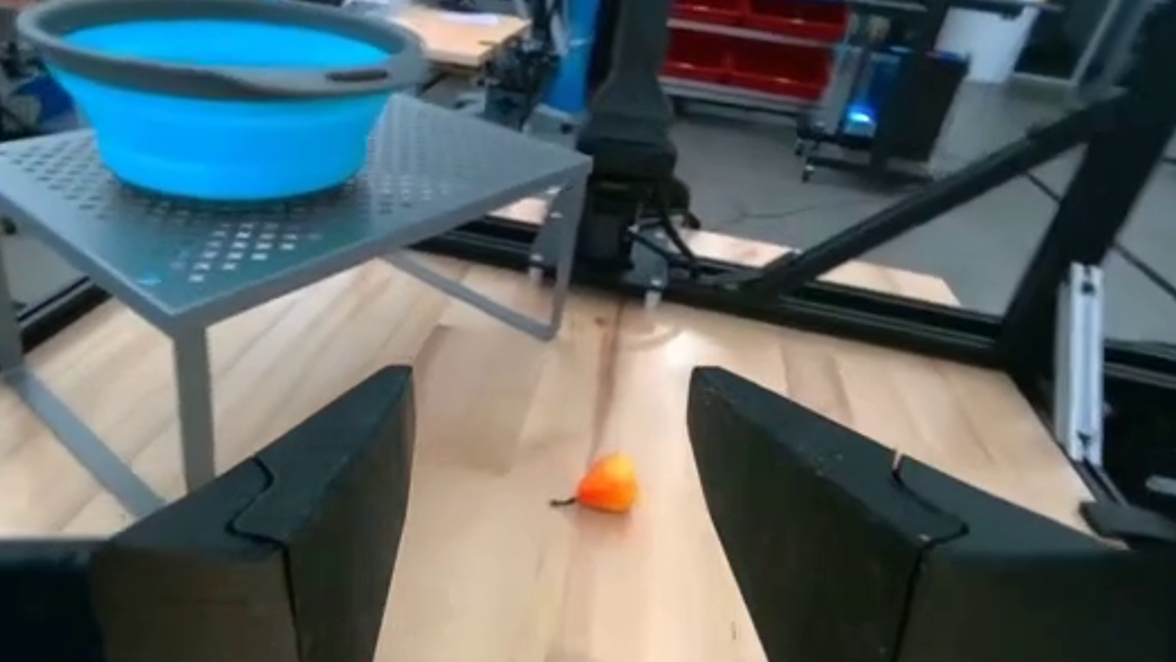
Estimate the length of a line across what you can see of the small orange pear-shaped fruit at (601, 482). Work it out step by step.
Real span ≈ 3.2 cm
Edges: (580, 482), (636, 482)
Span in the image = 636 − 580 = 56 px
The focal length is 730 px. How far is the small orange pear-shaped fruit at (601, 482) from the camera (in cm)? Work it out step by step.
Depth = focal length × real span / span in the image = 730 × 3.2 / 56 = 41.7 cm
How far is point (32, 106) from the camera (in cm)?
290.5
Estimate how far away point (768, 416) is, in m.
0.09
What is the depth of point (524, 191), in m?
0.46
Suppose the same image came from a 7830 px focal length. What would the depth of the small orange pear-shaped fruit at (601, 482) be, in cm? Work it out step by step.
Depth = focal length × real span / span in the image = 7830 × 3.2 / 56 = 447.4 cm
